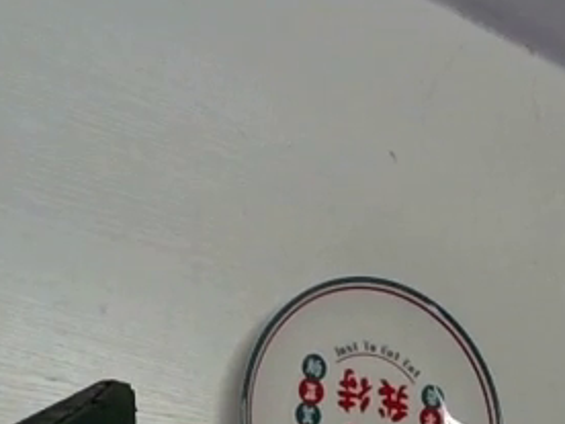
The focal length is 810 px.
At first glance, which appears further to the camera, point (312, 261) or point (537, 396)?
point (537, 396)

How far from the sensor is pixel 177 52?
58.5cm

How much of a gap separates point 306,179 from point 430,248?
11.2 centimetres

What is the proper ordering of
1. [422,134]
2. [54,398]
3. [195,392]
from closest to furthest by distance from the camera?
[54,398], [195,392], [422,134]

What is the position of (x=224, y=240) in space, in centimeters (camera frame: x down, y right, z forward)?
(2.0, -3.7, 54.3)

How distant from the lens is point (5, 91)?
20.56 inches

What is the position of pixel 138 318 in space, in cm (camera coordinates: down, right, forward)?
(6.6, -8.7, 49.9)

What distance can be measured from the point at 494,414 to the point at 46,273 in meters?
0.314

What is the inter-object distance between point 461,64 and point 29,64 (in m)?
0.355

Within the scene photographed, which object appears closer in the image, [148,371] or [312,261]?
[148,371]

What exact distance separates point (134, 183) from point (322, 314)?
149 mm

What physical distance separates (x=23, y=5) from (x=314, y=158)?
0.213 meters

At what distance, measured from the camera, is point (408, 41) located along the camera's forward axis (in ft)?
2.244

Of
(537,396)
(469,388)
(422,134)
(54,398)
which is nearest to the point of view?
(54,398)

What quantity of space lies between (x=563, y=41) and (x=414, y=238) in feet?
0.924

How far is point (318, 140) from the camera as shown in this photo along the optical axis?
1.989 feet

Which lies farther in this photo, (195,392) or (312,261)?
(312,261)

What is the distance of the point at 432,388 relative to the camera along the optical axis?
54.7 cm

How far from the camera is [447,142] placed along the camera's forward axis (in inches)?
26.03

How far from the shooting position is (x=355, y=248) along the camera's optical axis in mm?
584

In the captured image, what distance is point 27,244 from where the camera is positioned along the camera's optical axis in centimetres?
49.1

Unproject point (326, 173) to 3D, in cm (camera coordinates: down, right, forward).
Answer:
(-2.8, 3.3, 59.9)

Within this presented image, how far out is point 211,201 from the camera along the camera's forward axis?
551mm
